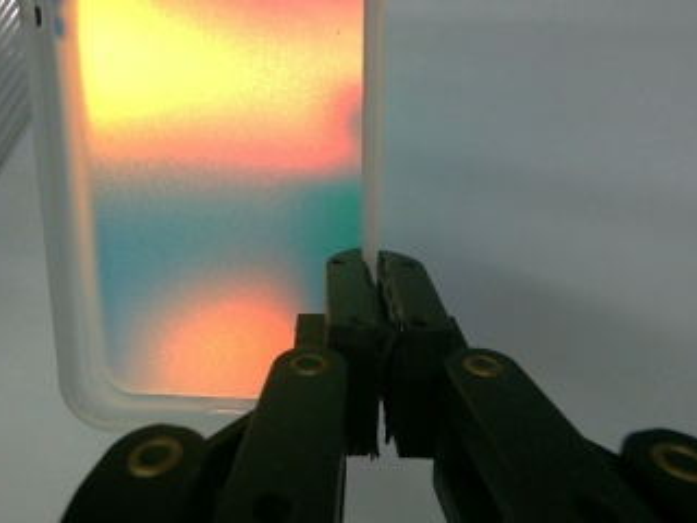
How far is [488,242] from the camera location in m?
0.167

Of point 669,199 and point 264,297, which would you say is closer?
point 264,297

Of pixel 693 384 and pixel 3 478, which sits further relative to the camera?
pixel 3 478

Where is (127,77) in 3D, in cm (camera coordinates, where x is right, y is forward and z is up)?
(-4.1, 8.6, 3.4)

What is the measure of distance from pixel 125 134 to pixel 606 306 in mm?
143

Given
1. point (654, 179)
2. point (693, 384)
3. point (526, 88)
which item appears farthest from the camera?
point (526, 88)

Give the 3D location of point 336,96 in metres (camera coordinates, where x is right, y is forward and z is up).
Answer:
(-0.002, 0.089, 0.031)

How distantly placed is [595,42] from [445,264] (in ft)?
0.341

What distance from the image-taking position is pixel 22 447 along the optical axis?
0.187 metres

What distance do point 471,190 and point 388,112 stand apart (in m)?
0.050

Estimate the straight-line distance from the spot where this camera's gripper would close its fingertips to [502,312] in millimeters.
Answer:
65

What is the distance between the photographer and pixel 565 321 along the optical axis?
152mm

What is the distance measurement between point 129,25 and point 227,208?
0.123 feet

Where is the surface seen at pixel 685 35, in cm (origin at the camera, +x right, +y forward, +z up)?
(12.0, 17.3, 8.1)

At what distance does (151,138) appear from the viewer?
3.45 inches

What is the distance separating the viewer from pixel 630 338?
0.478 feet

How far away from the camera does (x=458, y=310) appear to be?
0.529ft

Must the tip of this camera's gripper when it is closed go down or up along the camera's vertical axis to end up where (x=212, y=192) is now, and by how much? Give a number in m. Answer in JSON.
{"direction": "up", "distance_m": 0.019}

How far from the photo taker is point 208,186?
0.293ft

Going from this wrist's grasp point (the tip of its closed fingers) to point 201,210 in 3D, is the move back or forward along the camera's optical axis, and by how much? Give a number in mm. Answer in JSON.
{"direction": "back", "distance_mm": 22}

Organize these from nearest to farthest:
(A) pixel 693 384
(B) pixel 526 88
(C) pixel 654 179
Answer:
(A) pixel 693 384 → (C) pixel 654 179 → (B) pixel 526 88

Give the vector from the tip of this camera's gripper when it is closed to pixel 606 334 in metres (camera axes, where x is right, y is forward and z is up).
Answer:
(0.075, 0.035, -0.016)

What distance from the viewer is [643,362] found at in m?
0.143

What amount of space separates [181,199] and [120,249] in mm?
17

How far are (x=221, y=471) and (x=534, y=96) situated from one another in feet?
0.567

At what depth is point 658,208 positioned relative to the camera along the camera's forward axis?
156 millimetres

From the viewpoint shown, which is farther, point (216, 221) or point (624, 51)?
point (624, 51)
